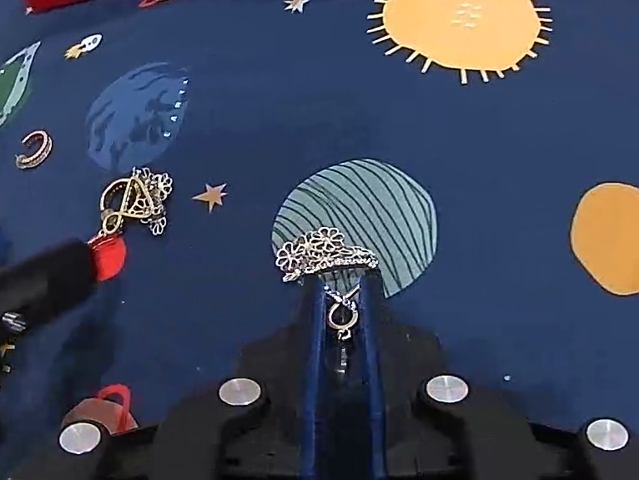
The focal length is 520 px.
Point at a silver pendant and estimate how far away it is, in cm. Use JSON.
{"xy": [138, 200], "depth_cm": 17.0}
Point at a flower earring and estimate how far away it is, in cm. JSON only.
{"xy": [325, 255], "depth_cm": 14.8}
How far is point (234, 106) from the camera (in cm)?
18.5
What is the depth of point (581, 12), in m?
0.181
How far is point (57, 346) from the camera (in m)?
0.144
